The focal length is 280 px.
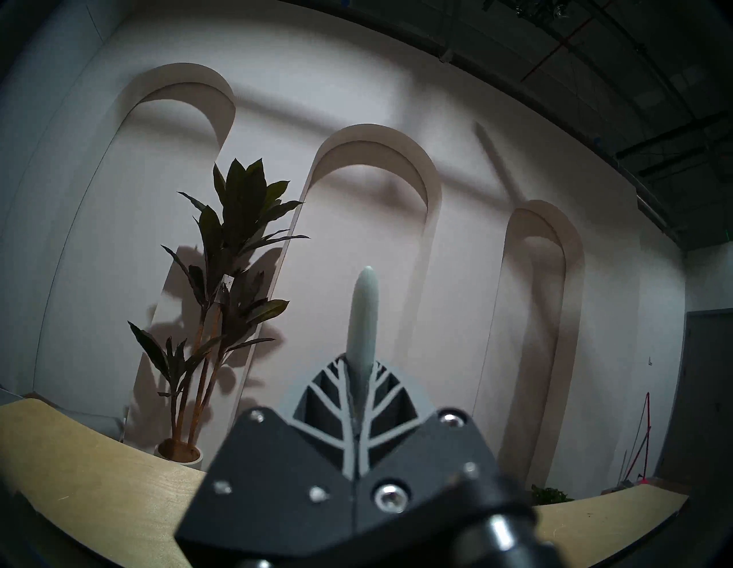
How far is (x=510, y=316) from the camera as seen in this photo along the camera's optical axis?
1933 mm

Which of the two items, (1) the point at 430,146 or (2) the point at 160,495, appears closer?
(2) the point at 160,495

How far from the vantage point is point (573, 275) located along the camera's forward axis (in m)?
2.02

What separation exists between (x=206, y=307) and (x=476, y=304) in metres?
1.46

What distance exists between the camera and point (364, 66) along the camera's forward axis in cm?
169.9

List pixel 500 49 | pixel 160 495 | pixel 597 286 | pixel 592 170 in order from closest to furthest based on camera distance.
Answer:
1. pixel 160 495
2. pixel 597 286
3. pixel 592 170
4. pixel 500 49

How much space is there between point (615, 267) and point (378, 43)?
2578 mm

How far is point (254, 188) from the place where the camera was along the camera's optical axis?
3.660 feet

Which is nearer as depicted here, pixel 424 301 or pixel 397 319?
pixel 424 301

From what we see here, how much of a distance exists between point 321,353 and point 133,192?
57.26 inches

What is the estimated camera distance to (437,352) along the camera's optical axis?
1.56 meters

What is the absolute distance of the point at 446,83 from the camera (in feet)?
6.03

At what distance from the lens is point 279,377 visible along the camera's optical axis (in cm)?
153.5

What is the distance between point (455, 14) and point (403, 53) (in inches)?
76.53

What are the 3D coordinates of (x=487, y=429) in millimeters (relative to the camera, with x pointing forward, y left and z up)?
(1775, -871, -1008)

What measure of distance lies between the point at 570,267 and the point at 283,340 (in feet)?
7.33

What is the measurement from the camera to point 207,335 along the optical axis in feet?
4.09

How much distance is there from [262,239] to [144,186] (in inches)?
35.90

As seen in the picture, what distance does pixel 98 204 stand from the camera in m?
1.39

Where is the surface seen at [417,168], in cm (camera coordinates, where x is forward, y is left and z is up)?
(187.4, -39.8, 78.1)

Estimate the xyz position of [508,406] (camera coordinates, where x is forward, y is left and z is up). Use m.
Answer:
(1.835, -1.044, -0.875)

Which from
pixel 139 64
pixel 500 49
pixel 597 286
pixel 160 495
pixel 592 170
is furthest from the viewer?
pixel 500 49

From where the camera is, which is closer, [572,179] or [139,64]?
[139,64]
